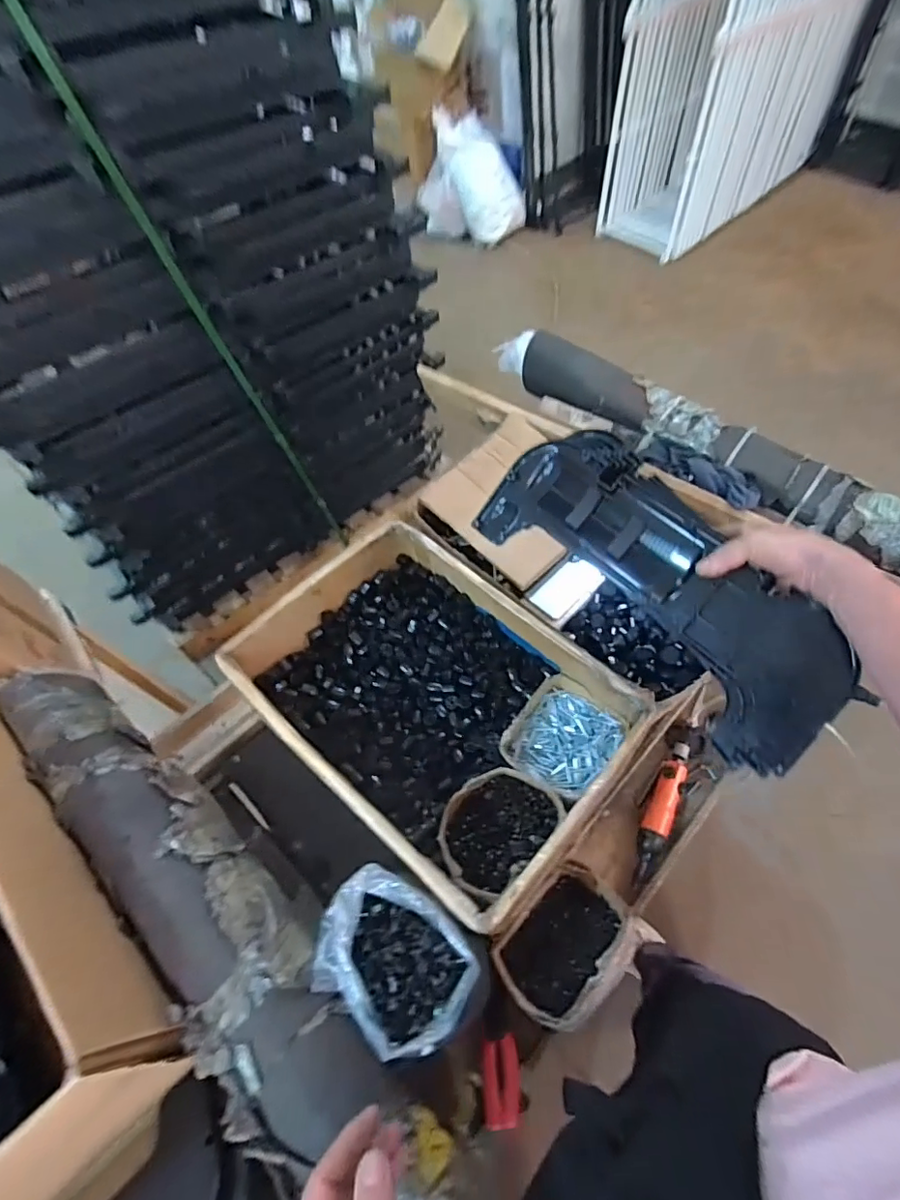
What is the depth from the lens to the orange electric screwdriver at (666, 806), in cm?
82.8
